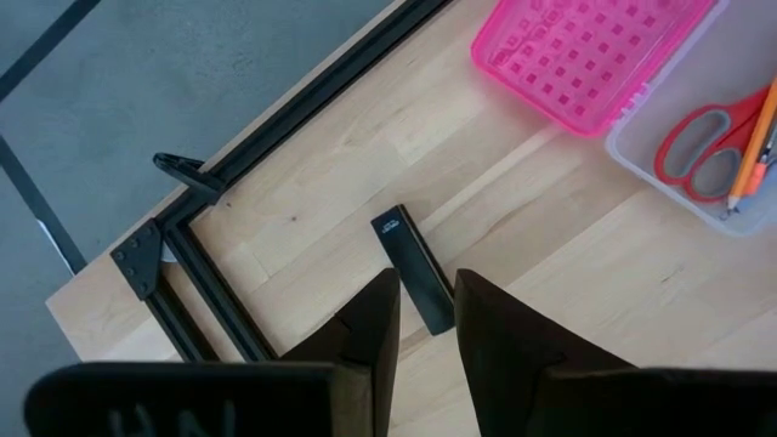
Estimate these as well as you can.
Drawing a vertical line through the pink lid, how many of the red-handled scissors and the pink lid lie strictly to its right in the picture: none or one?
Answer:
one
In this photo, which way should my eyes move to go from the red-handled scissors to the pink lid, right or left?
Answer:
left
